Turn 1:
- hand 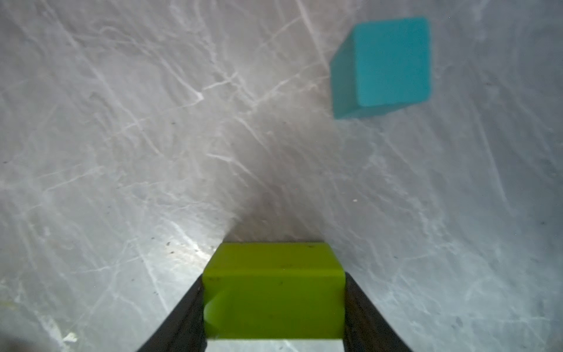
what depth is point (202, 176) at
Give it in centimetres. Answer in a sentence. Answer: From the viewpoint of this photo, point (202, 176) is 10.9 cm away.
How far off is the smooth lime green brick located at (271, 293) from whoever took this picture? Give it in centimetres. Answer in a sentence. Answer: The distance between the lens and the smooth lime green brick located at (271, 293) is 8.2 cm.
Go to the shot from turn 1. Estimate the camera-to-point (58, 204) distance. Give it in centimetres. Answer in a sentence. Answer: The range from the camera to point (58, 204) is 10.9 cm.
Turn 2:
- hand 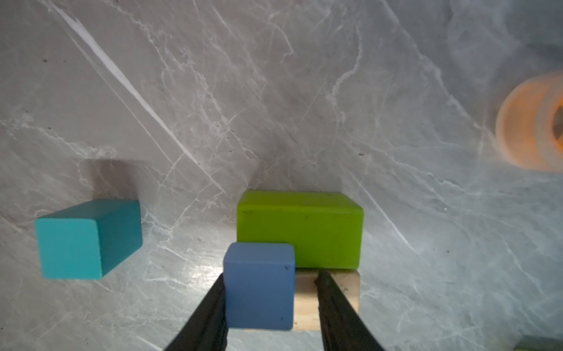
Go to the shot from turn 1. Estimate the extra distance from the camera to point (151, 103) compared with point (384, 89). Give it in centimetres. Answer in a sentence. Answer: Point (151, 103) is farther from the camera than point (384, 89) by 2.7 cm.
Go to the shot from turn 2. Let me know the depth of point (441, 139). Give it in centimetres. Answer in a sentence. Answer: The range from the camera to point (441, 139) is 11.9 cm.
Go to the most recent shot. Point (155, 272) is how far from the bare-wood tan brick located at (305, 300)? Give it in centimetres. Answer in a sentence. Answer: The 3D distance between the bare-wood tan brick located at (305, 300) and point (155, 272) comes to 9.9 cm.
